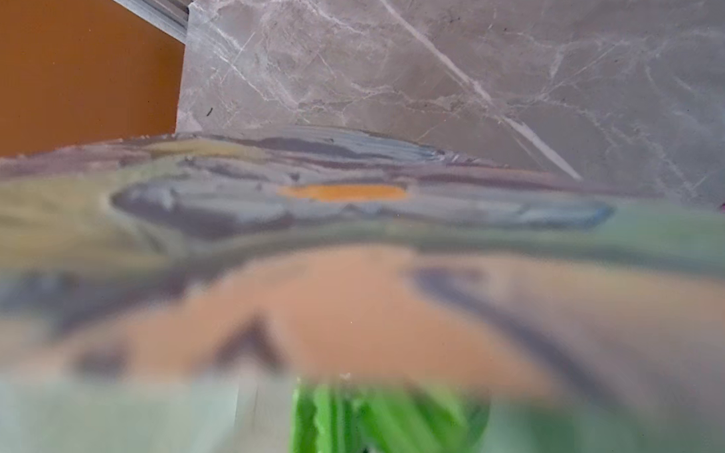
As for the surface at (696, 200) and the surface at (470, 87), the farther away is the surface at (470, 87).
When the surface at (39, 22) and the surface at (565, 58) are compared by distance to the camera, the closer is the surface at (565, 58).
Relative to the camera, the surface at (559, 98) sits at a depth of 32cm.
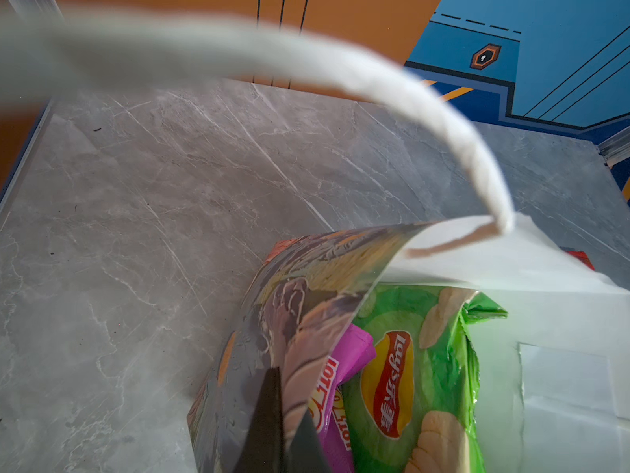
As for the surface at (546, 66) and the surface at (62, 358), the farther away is the surface at (546, 66).
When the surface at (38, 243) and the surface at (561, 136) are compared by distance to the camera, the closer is the surface at (38, 243).
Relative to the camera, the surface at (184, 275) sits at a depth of 34cm.
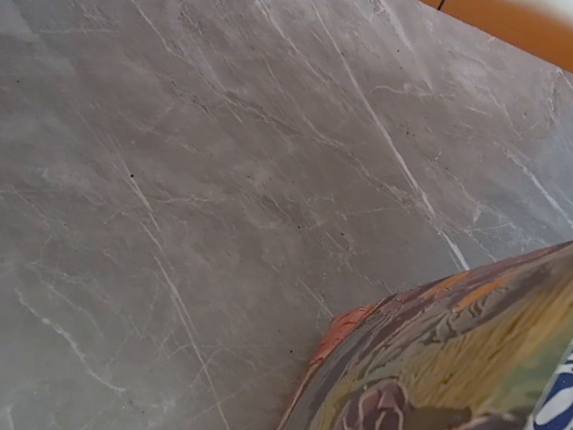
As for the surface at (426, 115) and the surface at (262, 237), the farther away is the surface at (426, 115).
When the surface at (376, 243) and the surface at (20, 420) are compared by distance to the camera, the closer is the surface at (20, 420).
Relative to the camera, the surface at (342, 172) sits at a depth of 43cm.
